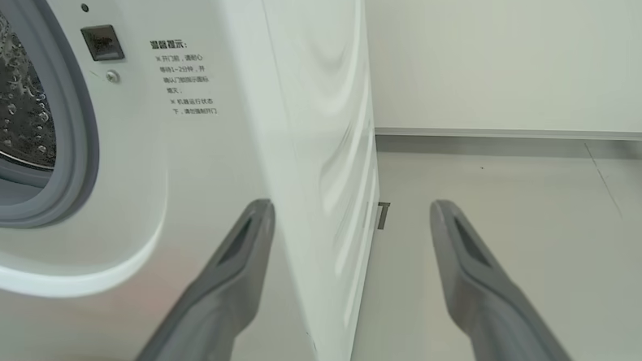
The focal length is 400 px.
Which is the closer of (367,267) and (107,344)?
(107,344)

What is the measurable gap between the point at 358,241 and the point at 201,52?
1.358ft

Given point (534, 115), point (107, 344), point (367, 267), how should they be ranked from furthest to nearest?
point (534, 115)
point (367, 267)
point (107, 344)

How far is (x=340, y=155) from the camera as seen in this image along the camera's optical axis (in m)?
0.474

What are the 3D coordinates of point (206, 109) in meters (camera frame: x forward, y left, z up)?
(0.242, 0.070, 0.042)

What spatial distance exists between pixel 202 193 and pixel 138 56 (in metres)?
0.095

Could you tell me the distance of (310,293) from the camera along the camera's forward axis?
0.354 meters

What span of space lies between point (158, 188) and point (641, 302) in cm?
66.0

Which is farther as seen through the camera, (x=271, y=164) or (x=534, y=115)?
(x=534, y=115)

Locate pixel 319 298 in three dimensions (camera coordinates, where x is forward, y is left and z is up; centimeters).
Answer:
(38.0, 0.3, -11.5)

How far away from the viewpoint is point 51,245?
1.283 feet

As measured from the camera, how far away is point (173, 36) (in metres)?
0.222

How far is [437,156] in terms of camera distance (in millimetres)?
946

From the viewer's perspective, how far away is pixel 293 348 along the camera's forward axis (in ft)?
1.242

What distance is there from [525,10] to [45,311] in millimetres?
860

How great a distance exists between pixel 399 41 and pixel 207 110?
2.162 ft

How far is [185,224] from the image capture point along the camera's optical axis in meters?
0.302

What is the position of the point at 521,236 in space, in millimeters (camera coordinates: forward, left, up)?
(695, -354, -99)

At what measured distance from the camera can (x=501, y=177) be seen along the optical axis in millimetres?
845

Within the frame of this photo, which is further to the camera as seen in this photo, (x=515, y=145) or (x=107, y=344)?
(x=515, y=145)

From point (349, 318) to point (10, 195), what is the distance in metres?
0.399

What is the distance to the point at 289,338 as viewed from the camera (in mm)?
369

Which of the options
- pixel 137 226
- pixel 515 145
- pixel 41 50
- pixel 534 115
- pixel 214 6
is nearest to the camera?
pixel 214 6
